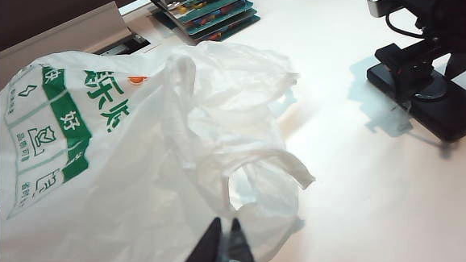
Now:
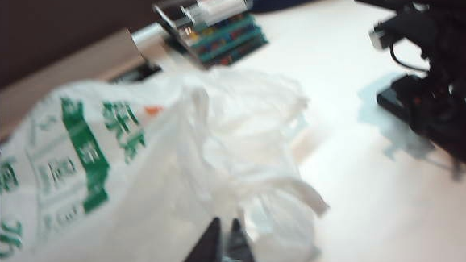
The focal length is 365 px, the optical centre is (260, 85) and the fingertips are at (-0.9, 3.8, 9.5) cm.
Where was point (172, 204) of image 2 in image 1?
[155, 172]
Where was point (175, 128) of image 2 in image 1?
[160, 97]
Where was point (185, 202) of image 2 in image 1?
[169, 170]
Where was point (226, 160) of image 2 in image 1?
[212, 130]
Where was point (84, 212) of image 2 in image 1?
[63, 179]
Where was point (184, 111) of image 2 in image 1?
[170, 79]
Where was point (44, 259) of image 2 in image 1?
[21, 226]
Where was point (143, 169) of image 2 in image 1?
[125, 138]
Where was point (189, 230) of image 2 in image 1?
[172, 199]
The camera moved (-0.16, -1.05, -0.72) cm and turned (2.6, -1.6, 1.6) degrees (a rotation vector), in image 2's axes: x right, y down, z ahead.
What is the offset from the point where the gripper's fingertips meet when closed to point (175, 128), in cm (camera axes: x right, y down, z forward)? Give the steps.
Same point in image 1: (160, 97)
Lens distortion: small
With the camera's turn undone = (160, 97) rotated by (-2.6, 1.6, -1.6) degrees = (171, 116)
Shift in y = 116 - 128 = -12 px
Pixels from centre = 116 - 85 = 31 px
Depth = (focal length * move down - pixels from centre * move ahead) / shift = (365 * (-1.05) - 31 * (-0.72)) / (-12) = (-383.25 - (-22.32)) / (-12) = -360.93 / (-12) = 30.1 cm
Right of the camera = (x - centre x) * depth / focal length = (175 - 260) * 30.1 / 365 = -7.0 cm
Down from the camera = (y - centre y) * depth / focal length = (128 - 85) * 30.1 / 365 = 3.5 cm
Offset = (right, down, depth) - fingertips = (-7.0, 3.5, 30.1) - (-0.9, 3.8, 9.5) = (-6.1, -0.3, 20.6) cm
Would closing now pinch that exact spot? no
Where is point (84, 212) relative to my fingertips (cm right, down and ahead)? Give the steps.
Same point in image 1: (63, 179)
Lens distortion: small
With the camera's turn undone = (63, 179) rotated by (-2.6, 1.6, -1.6) degrees = (76, 201)
Shift in y = 201 - 212 = -11 px
Pixels from centre = 201 - 85 = 116 px
Depth = (focal length * move down - pixels from centre * move ahead) / shift = (365 * (-1.05) - 116 * (-0.72)) / (-11) = (-383.25 - (-83.52)) / (-11) = -299.73 / (-11) = 27.2 cm
Right of the camera = (x - centre x) * depth / focal length = (84 - 260) * 27.2 / 365 = -13.1 cm
Down from the camera = (y - centre y) * depth / focal length = (212 - 85) * 27.2 / 365 = 9.5 cm
Offset = (right, down, depth) - fingertips = (-13.1, 9.5, 27.2) - (-0.9, 3.8, 9.5) = (-12.2, 5.7, 17.7) cm
Would closing now pinch that exact spot? no
